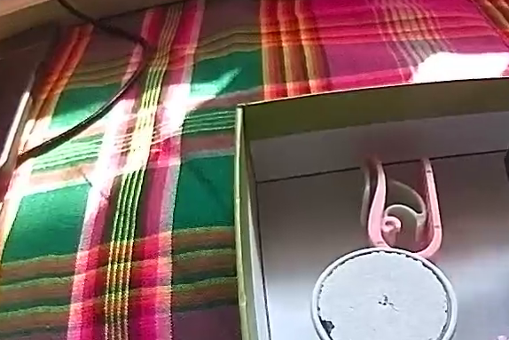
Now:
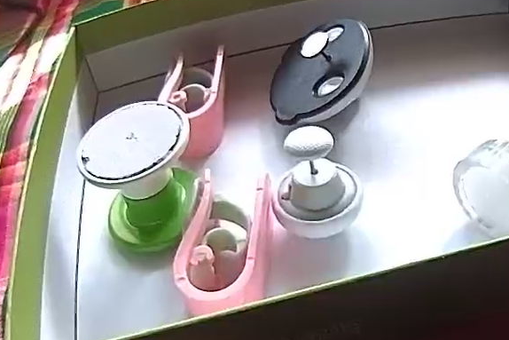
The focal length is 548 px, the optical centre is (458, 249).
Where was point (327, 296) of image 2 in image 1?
out of view
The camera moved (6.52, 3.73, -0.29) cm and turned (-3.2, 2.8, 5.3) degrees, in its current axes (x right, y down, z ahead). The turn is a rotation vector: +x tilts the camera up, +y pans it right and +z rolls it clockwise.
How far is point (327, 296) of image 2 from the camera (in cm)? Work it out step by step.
Match in image 1: out of view, so can't triangulate
Estimated depth ~ 10.6 cm
